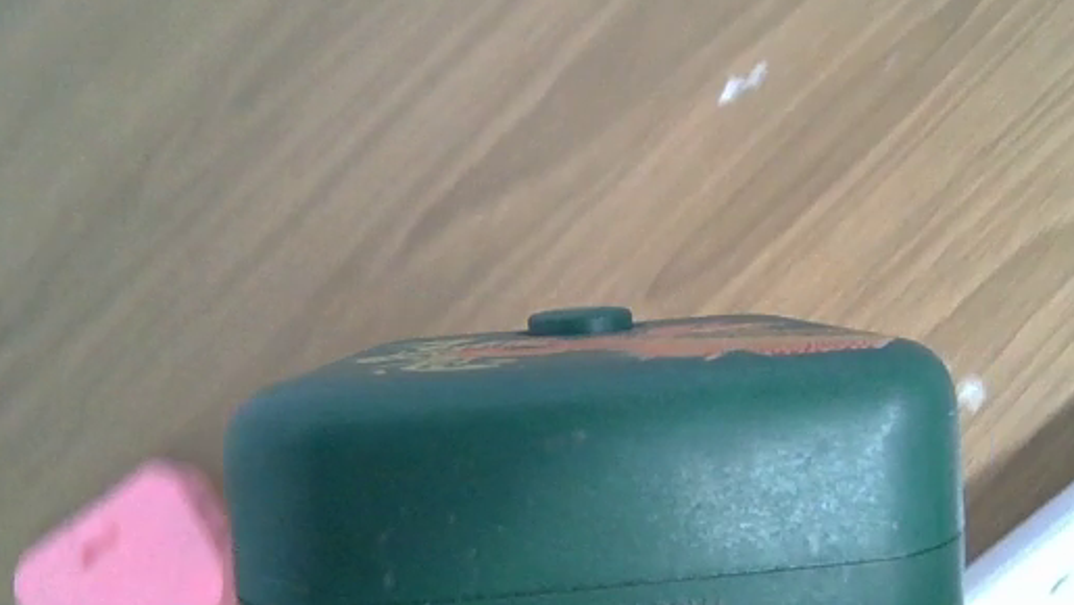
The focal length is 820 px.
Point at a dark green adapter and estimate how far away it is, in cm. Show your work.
Pixel: (603, 583)
Opposite edges: (238, 587), (960, 587)
Apparent span = 960 - 238 = 722 px
Actual span ≈ 5.3 cm
Distance from the camera = focal length · actual span / apparent span = 820 · 5.3 / 722 = 6.0 cm
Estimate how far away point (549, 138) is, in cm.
27.8
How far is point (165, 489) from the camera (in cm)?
25.8
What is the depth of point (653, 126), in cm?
27.3
